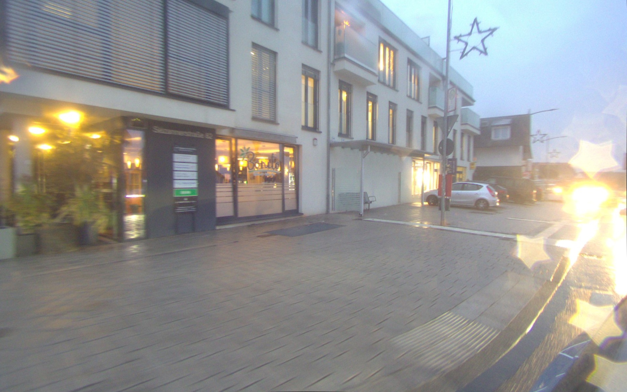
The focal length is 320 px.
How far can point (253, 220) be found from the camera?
10816mm

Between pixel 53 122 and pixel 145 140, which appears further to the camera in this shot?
pixel 53 122

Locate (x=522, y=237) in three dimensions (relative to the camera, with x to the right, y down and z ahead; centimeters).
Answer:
(574, 118, 873)

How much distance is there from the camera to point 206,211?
941 centimetres

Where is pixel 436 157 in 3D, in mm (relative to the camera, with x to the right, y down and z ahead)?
(9579, -2513, 24341)

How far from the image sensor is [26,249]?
6.25 metres

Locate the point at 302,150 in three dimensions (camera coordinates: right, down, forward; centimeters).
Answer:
(-25, -156, 1267)

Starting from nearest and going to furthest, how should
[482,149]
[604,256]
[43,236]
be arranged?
1. [43,236]
2. [604,256]
3. [482,149]

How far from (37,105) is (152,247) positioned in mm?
3698

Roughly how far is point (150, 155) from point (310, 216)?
20.9 ft

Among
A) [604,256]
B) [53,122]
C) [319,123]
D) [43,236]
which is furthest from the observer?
[319,123]

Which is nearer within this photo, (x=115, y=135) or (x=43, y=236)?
(x=43, y=236)

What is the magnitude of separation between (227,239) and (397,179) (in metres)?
13.6

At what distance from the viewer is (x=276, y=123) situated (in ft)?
37.7

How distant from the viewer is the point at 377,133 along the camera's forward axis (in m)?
17.3

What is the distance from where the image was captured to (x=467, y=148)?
102 ft

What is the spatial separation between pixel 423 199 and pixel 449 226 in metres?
8.50

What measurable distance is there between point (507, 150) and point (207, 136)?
42037mm

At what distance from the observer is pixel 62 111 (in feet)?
24.2

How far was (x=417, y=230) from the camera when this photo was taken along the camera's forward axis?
952 cm

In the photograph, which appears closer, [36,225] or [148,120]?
[36,225]

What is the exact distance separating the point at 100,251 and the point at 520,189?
1084 inches

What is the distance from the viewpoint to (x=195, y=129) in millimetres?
9070
